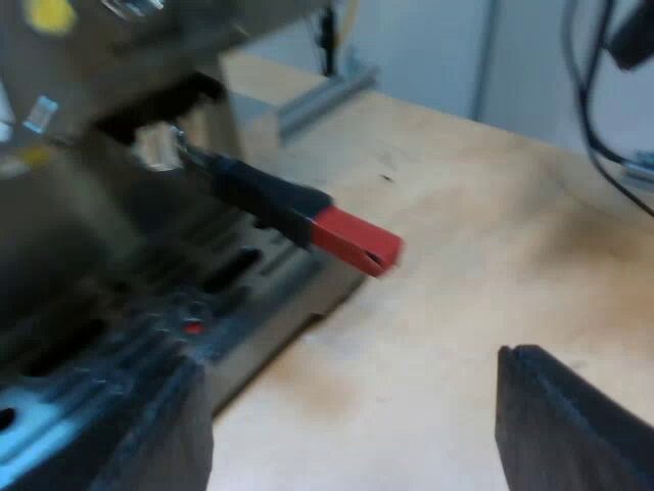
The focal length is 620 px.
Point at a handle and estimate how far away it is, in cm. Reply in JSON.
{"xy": [353, 240], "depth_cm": 31.2}
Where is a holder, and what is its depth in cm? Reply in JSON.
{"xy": [255, 193], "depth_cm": 34.6}
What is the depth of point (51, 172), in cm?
38.5
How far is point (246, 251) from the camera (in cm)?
45.8
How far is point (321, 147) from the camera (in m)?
0.68
